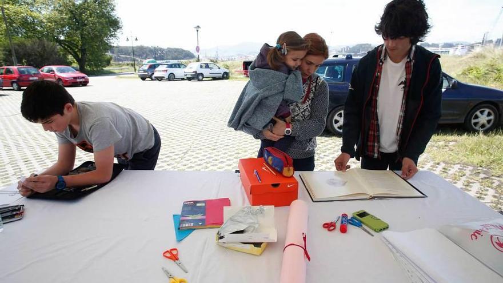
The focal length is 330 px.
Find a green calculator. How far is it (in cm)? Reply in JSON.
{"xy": [370, 220], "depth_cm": 125.0}
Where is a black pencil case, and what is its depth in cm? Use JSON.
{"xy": [78, 190], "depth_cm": 148.8}
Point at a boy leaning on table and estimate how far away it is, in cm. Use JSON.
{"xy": [86, 135], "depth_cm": 158.3}
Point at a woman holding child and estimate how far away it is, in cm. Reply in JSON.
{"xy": [303, 110], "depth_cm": 176.2}
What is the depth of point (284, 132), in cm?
170.6
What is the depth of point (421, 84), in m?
1.578
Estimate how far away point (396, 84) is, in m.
1.642
